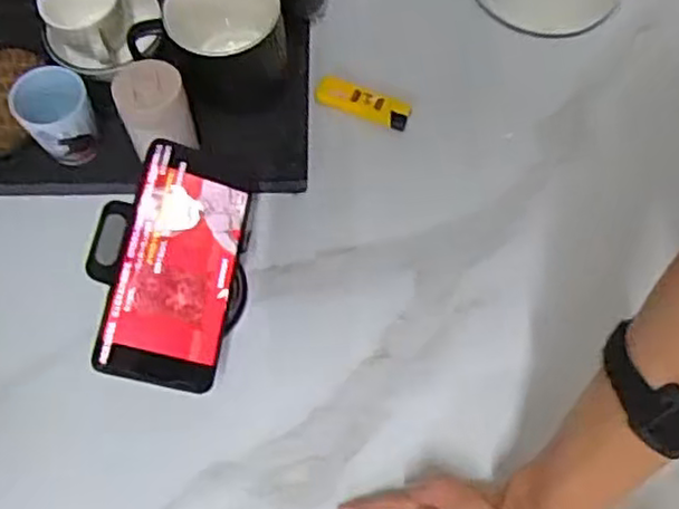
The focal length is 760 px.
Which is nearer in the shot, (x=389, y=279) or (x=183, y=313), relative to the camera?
(x=183, y=313)

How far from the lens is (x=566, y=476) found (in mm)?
440

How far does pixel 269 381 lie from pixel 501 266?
0.662 feet

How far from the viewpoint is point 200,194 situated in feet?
1.741

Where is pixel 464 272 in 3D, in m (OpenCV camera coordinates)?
(0.098, 0.015, 0.597)

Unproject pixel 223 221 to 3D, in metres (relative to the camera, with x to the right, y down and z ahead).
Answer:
(-0.081, -0.023, 0.534)

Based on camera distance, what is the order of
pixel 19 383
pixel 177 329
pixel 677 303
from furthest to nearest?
1. pixel 19 383
2. pixel 177 329
3. pixel 677 303

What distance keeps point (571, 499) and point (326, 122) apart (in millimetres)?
356

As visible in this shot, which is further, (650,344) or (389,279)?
(389,279)

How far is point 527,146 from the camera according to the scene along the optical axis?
64.1 cm

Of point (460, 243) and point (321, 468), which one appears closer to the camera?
point (321, 468)

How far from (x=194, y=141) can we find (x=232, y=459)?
0.761ft

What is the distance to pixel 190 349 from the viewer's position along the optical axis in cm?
49.7

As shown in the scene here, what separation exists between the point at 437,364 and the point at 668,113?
0.300 metres

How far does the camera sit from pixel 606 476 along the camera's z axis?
42.7 centimetres

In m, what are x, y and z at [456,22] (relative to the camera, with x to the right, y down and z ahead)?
(0.123, -0.244, 0.796)

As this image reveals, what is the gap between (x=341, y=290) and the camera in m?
0.594

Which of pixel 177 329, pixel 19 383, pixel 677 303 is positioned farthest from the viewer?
pixel 19 383

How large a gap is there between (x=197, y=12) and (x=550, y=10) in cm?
30.2

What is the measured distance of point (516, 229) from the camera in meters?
0.612

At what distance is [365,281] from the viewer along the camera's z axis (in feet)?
1.956

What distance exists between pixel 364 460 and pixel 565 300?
195 millimetres

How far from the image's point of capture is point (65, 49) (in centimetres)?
62.8
